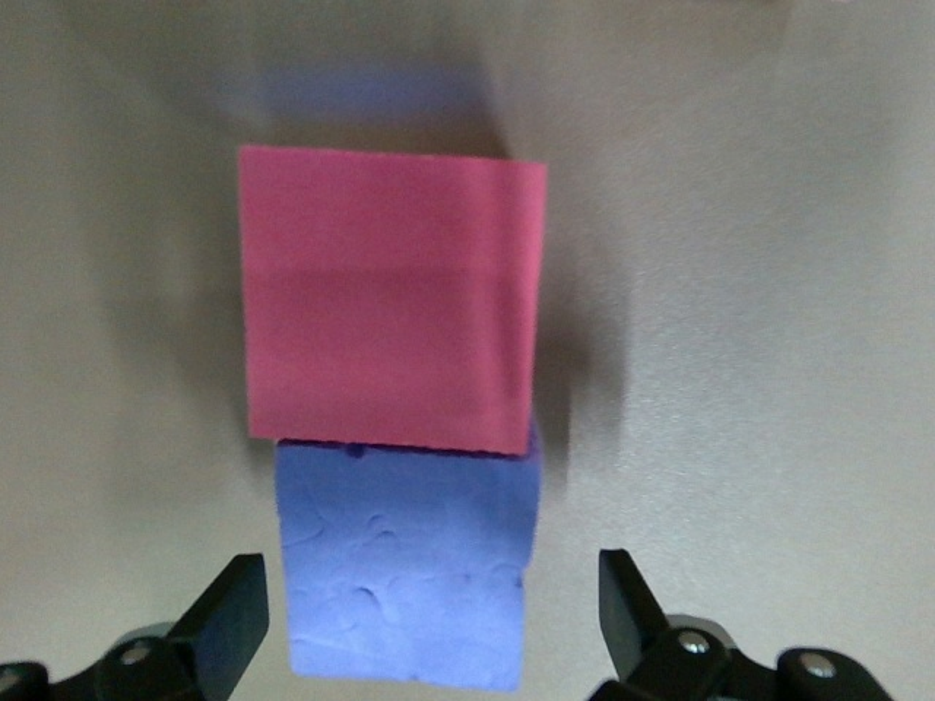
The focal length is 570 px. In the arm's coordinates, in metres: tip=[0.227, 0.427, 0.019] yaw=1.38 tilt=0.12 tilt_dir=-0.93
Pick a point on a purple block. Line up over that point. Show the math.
Purple block: pixel (408, 577)
Going straight down, the gripper lands at: (433, 558)
Offset right in the image ≈ -0.001 m
Offset up in the image ≈ 0.016 m (measured in the arm's xy plane; from this camera angle, the point appears below the landing spot)
Image right, in the arm's axes = (cos(yaw), sin(yaw)) = (cos(1.38), sin(1.38)) = (0.190, 0.982)
Image up, in the arm's axes = (-sin(yaw), cos(yaw)) = (-0.982, 0.190)
Move = offset right · image right + offset up · image up = -0.001 · (0.190, 0.982) + 0.016 · (-0.982, 0.190) = (-0.016, 0.002) m
Goal = tip + move = (0.227, 0.427) + (-0.016, 0.002) = (0.211, 0.429) m
Distance to move = √((-0.016)² + 0.002²) = 0.016 m
Lined up before the move (within 0.02 m)? 0.016 < 0.02, so yes
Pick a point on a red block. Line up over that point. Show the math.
Red block: pixel (390, 314)
Going straight down, the gripper lands at: (433, 558)
Offset right in the image ≈ -0.002 m
Offset up in the image ≈ 0.077 m
Image right, in the arm's axes = (cos(yaw), sin(yaw)) = (cos(1.38), sin(1.38)) = (0.190, 0.982)
Image up, in the arm's axes = (-sin(yaw), cos(yaw)) = (-0.982, 0.190)
Move = offset right · image right + offset up · image up = -0.002 · (0.190, 0.982) + 0.077 · (-0.982, 0.190) = (-0.076, 0.013) m
Goal = tip + move = (0.227, 0.427) + (-0.076, 0.013) = (0.151, 0.440) m
Distance to move = √((-0.076)² + 0.013²) = 0.077 m
Lined up before the move (within 0.02 m)? 0.077 ≥ 0.02, so no
